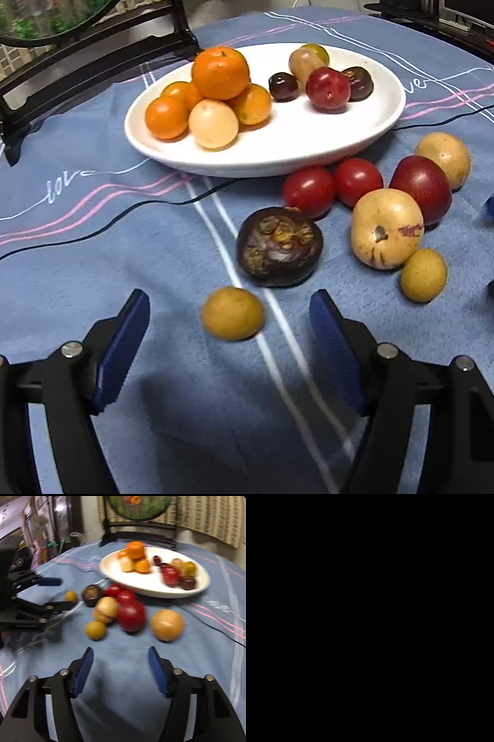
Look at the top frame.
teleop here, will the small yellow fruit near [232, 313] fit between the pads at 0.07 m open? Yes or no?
yes
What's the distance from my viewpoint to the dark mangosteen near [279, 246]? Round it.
~0.14 m
